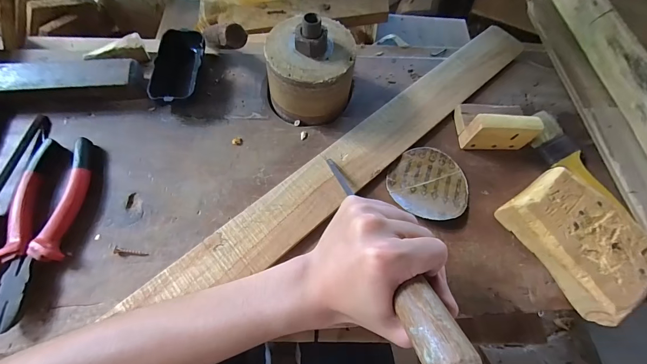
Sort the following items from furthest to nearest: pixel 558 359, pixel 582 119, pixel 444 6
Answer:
pixel 444 6, pixel 558 359, pixel 582 119

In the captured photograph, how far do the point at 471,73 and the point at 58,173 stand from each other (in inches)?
20.32

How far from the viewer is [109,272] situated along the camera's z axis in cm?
29.7

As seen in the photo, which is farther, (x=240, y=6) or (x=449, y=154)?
(x=240, y=6)

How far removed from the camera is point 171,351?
0.685 feet

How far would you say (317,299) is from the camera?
0.23 m

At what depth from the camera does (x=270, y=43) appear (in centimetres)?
33.9

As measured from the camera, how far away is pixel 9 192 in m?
0.32

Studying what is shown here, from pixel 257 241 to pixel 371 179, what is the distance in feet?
0.47

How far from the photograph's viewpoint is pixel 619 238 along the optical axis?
30.3 centimetres

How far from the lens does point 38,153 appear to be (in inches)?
13.03

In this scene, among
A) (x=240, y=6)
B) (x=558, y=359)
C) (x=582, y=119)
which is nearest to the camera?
(x=582, y=119)

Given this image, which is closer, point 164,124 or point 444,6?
point 164,124

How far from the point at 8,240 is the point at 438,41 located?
2.234 ft

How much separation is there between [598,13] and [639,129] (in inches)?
7.09

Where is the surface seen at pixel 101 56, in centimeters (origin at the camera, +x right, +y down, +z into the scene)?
(-26.7, -15.1, 37.4)

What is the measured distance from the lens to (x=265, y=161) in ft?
1.18

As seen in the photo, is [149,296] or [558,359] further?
[558,359]

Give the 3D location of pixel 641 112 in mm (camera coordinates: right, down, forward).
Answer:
(397, -87, 386)

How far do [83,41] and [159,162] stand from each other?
25.8 centimetres

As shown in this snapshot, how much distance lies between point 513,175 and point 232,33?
0.36 meters

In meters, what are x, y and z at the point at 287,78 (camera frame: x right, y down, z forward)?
(-0.038, -0.108, 0.324)

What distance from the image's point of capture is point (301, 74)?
323 mm
